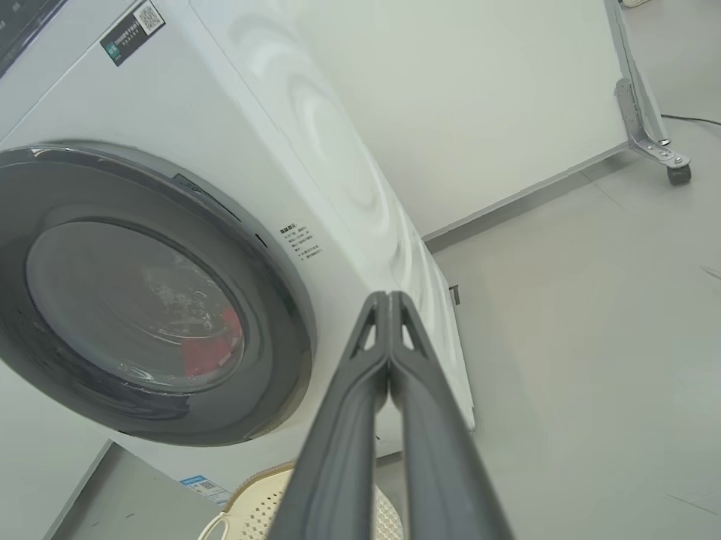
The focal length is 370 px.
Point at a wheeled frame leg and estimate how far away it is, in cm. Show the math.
Position in the image: (647, 147)
Edge pixels: (616, 96), (683, 183)
Apparent size = √((683 − 616)² + (183 − 96)²) = 110 px
Physical size ≈ 24.8 cm
Distance from the camera = focal length × physical size ÷ apparent size = 370 × 24.8 ÷ 110 = 83.4 cm
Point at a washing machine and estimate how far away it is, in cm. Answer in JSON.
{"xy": [160, 218], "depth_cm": 39.2}
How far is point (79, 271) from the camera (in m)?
0.496
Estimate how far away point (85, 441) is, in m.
1.086
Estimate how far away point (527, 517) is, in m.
0.467
